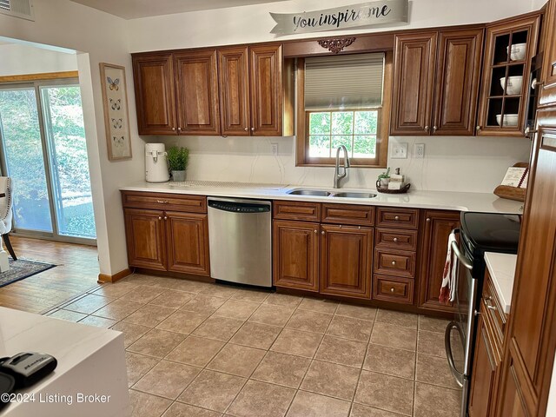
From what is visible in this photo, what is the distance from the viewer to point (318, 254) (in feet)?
10.8

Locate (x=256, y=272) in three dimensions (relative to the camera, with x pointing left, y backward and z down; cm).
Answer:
(19, -351, 58)

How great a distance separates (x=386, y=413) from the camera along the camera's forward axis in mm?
2057

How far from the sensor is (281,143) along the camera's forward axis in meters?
3.85

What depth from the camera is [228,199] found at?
3.47 m

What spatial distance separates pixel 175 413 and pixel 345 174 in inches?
94.2

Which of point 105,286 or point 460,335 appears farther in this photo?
point 105,286

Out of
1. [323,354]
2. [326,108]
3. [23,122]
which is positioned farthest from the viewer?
[23,122]

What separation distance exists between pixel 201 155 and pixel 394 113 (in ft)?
6.79

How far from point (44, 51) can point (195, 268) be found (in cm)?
329

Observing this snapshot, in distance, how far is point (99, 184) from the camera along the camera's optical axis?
3674 millimetres

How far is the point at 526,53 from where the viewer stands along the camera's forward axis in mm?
2602

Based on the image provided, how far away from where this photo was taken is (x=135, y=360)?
99.3 inches

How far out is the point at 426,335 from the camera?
282cm

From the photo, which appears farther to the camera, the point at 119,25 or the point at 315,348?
the point at 119,25

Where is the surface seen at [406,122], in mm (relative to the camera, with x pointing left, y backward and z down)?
(-1033, -3137, -690)

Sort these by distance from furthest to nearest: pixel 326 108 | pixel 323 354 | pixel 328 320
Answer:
pixel 326 108, pixel 328 320, pixel 323 354

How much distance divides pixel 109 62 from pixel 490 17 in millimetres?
3258

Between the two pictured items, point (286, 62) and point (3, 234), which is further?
point (3, 234)

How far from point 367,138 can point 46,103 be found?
4.00m

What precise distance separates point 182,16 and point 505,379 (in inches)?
149

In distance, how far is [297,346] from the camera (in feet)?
8.83

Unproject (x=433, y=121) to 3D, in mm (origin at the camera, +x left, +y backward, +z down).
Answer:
(-1219, -3059, -686)
